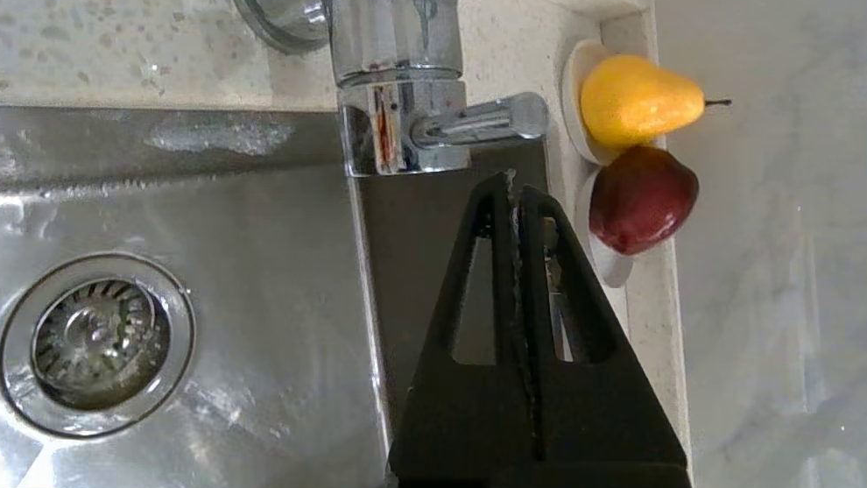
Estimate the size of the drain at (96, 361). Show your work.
Actual span ≈ 12.2 cm
Edge pixels: (96, 255), (96, 434)
Span in the image = 434 − 255 = 179 px
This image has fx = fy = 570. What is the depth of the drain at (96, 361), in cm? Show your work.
Depth = focal length × actual span / span in the image = 570 × 12.2 / 179 = 38.8 cm
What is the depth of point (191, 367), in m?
0.439
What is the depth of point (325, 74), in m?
0.271
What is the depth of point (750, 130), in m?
0.500
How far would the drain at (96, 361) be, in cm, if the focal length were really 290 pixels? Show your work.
Depth = focal length × actual span / span in the image = 290 × 12.2 / 179 = 19.8 cm
